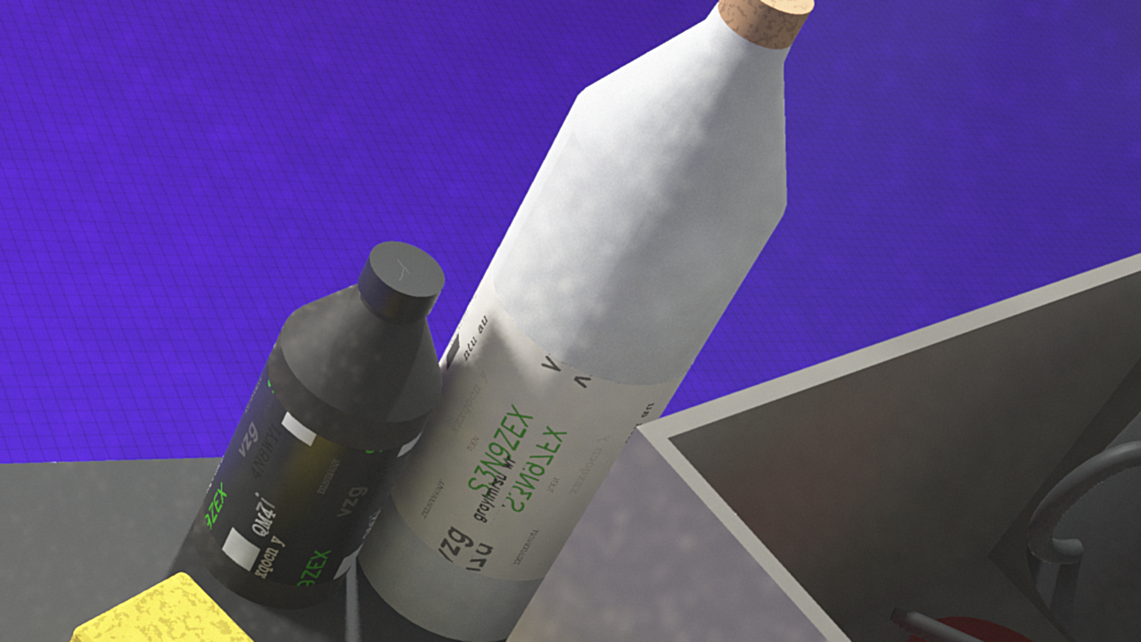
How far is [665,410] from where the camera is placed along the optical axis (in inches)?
85.36

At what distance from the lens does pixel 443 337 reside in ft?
6.928

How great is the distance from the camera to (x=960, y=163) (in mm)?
2765

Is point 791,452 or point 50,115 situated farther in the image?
point 50,115

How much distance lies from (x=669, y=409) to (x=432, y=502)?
4.142ft

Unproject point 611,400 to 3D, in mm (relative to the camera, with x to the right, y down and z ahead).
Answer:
(15, 30, 869)

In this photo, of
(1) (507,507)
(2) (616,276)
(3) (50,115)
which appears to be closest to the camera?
(2) (616,276)

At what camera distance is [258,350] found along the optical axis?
1993mm

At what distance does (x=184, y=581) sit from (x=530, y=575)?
0.489 feet

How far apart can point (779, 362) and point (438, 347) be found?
1.281 ft

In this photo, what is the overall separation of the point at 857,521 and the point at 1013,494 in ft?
0.537

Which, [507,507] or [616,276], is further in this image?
[507,507]

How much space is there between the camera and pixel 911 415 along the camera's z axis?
2.938ft

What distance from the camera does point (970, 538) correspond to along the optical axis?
3.585ft

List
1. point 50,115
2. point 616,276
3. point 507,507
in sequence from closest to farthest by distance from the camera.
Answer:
point 616,276 < point 507,507 < point 50,115

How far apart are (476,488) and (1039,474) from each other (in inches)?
12.71

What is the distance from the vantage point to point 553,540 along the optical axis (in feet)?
3.025

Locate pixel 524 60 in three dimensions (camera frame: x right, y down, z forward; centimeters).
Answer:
(-5.1, -28.8, 252.8)

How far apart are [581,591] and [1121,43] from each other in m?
2.608

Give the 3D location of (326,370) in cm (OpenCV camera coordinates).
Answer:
(-9.1, 1.9, 85.6)

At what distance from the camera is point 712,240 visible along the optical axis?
2.696 ft

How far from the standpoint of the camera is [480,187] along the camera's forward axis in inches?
91.05
